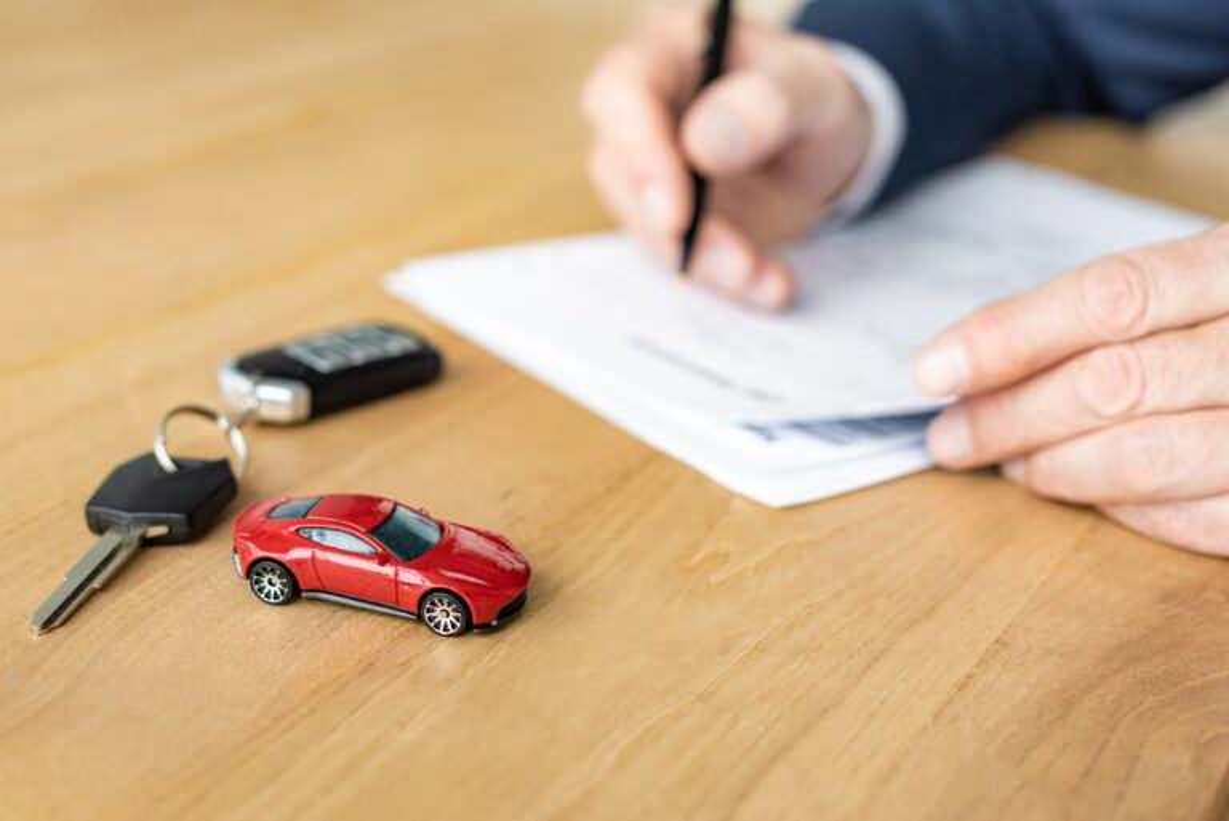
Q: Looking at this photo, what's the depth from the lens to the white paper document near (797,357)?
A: The depth is 58.4 centimetres.
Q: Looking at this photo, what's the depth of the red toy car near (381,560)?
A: The depth is 45.5 centimetres.
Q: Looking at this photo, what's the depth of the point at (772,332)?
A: The depth is 60.4 centimetres.
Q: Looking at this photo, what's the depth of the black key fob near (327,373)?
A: The depth is 53.2 centimetres.
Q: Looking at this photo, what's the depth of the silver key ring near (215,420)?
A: The depth is 52.7 centimetres.
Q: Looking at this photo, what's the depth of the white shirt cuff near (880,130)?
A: The depth is 70.8 centimetres.
